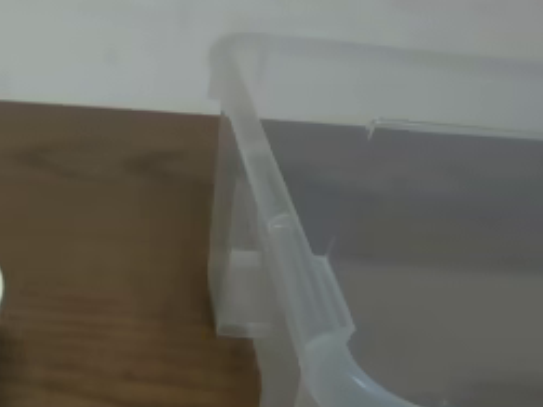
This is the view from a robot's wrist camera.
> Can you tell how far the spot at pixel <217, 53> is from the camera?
35.5cm
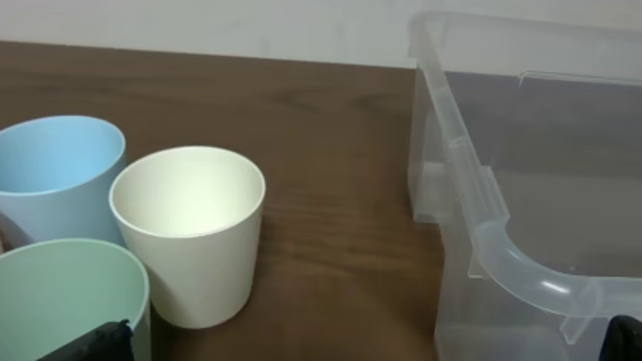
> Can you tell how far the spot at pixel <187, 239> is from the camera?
23.4cm
